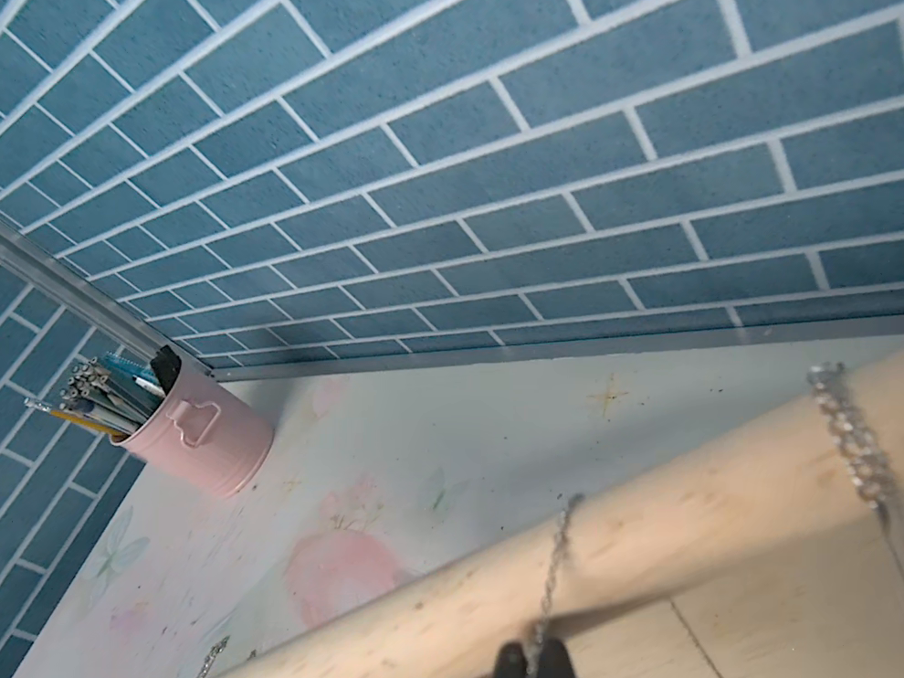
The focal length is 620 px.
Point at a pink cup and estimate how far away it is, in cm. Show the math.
Location: (202, 438)
Edges: (159, 406), (251, 477)
Size in pixels = √((251 - 159)² + (477 - 406)²) = 116 px
Physical size ≈ 11.3 cm
Depth = focal length · physical size / size in pixels = 620 · 11.3 / 116 = 60.4 cm
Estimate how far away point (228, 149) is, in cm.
46.8
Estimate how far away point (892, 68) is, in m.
0.271
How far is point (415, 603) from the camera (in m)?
0.106
